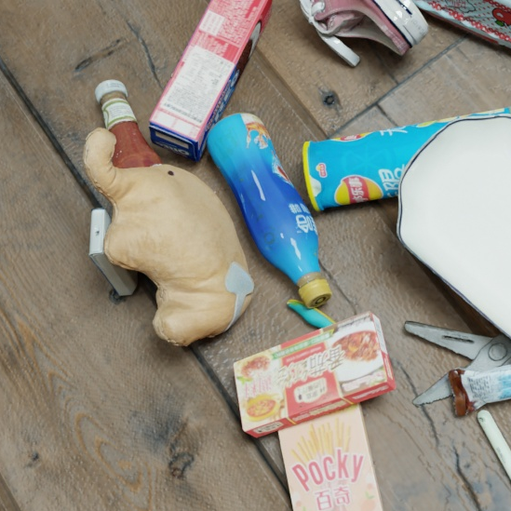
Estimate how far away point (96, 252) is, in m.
0.854
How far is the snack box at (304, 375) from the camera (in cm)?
81.3
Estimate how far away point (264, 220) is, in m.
0.843
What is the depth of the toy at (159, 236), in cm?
83.1
